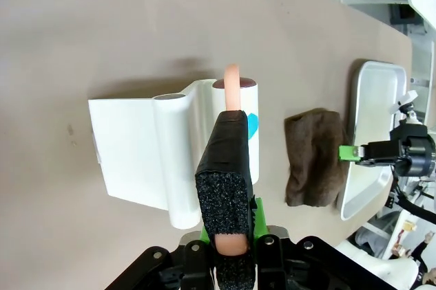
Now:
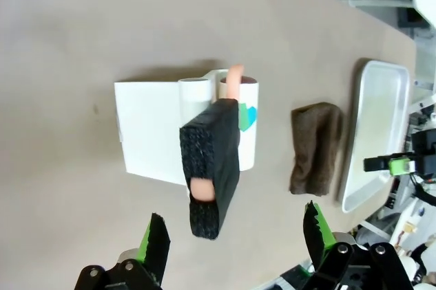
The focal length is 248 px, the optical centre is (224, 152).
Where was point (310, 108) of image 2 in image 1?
[304, 116]
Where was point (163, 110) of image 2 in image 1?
[139, 131]
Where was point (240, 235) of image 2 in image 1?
hidden
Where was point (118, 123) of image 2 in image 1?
[95, 143]
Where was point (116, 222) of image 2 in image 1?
[101, 246]
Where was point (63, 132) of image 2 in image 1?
[37, 155]
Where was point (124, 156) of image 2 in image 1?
[104, 178]
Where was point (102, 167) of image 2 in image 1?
[82, 190]
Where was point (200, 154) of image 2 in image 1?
moved
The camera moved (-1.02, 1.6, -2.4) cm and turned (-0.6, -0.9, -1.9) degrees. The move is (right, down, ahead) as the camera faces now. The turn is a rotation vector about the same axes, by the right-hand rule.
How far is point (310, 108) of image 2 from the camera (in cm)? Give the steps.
Match in image 1: (304, 116)
Lens distortion: too large to triangulate
Depth by eye ≈ 39.0 cm
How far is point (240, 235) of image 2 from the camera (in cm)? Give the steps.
Match in image 1: hidden, so can't triangulate
Depth by eye ≈ 41.3 cm
